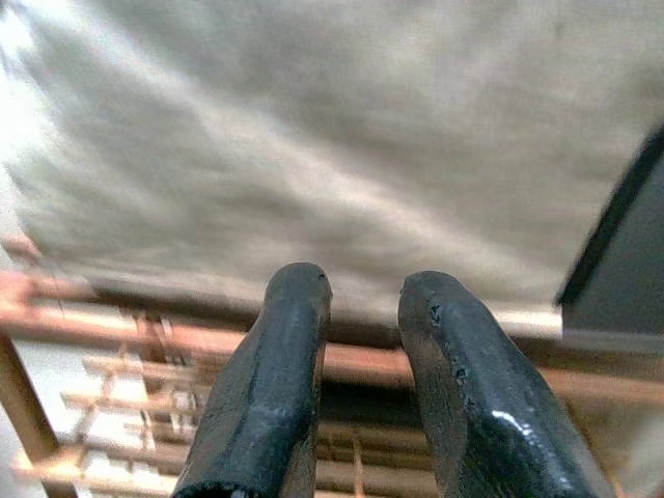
Checking: how far is the cloth at pixel <342, 136> from my camera right now? Answer in a sentence. -> The depth of the cloth at pixel <342, 136> is 20.5 cm.
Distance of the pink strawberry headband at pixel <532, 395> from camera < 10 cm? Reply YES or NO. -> I don't see the pink strawberry headband anywhere in the frame.
